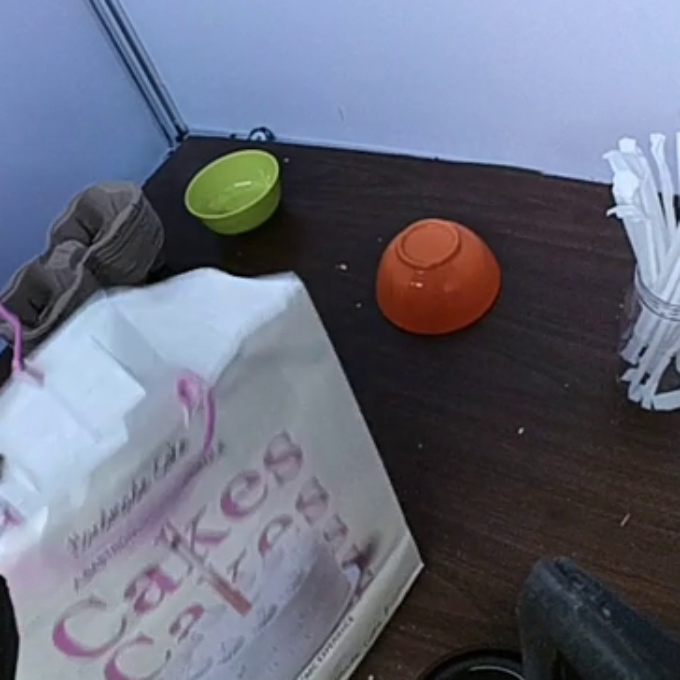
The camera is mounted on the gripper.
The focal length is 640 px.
Is the orange bowl near column 438, row 273 thinner than 0.056 m in width?
Answer: nope
In the photo, is the orange bowl near column 438, row 273 further right or further left than the green bowl near column 238, row 182?
Answer: right
